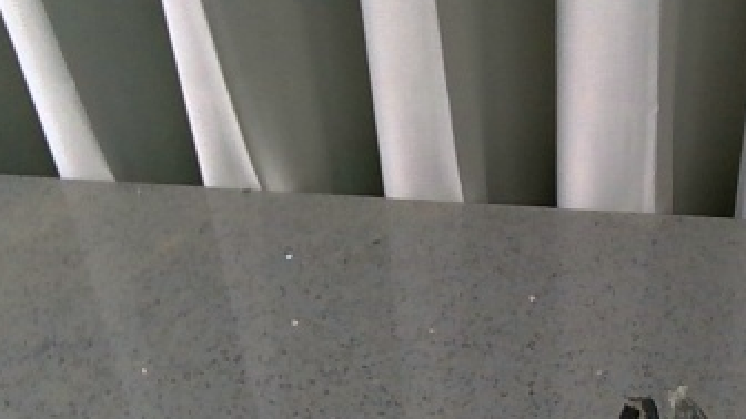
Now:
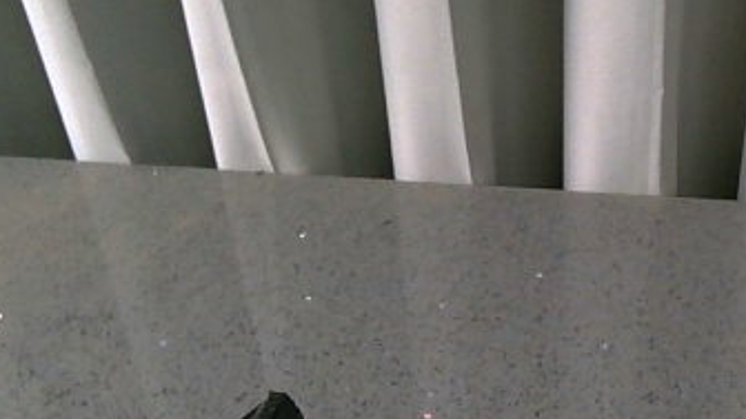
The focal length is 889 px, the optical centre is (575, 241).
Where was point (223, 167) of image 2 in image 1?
[209, 184]
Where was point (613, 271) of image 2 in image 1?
[607, 293]
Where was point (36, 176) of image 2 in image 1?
[17, 194]
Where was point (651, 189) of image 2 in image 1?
[647, 206]
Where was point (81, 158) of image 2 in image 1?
[64, 175]
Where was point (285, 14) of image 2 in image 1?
[271, 29]
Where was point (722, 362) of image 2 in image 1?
[719, 390]
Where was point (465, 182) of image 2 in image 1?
[456, 200]
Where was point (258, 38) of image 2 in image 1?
[243, 54]
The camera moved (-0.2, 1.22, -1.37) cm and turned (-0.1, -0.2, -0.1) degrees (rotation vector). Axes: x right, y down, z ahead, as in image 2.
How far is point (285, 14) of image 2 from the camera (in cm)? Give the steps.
Match in image 1: (271, 29)
Lens distortion: small
Corrected for the turn = (271, 29) rotated by (0.1, 0.2, 0.1) degrees = (275, 27)
Parallax in y = 27 - 14 = 13 px
Pixels from centre = 27 - 241 = -214 px
Depth = (focal length · move down - pixels from centre · move ahead) / parallax = (889 · 1.22 - (-214) · (-1.37)) / 13 = (1084.58 - 293.18) / 13 = 791.4 / 13 = 60.9 cm
